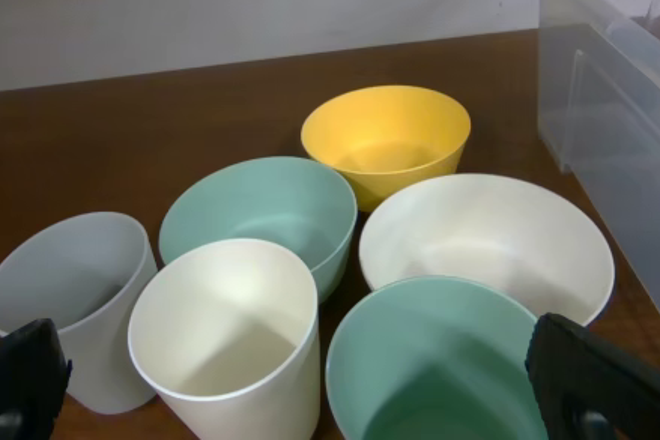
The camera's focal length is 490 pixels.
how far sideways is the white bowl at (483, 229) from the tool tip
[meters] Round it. Looks like 0.11 meters right.
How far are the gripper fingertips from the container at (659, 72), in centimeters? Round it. roughly 19 centimeters
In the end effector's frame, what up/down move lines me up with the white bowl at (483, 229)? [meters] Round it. For the arm to point straight at the white bowl at (483, 229), its up/down shift in the tool frame is 0.09 meters down.
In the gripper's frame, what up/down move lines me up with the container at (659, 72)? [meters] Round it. In the gripper's own frame, the vertical correction needed to align with the container at (659, 72) is 0.02 meters up.
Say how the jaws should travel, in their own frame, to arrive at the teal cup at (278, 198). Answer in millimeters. Using the gripper's own axes, the move from the fingertips to the teal cup at (278, 198) is 17 millimeters left, 97 millimeters down and 231 millimeters forward.
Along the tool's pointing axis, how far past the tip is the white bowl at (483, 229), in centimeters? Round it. Approximately 18 centimeters.
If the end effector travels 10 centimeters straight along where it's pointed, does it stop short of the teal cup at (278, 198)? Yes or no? Yes.
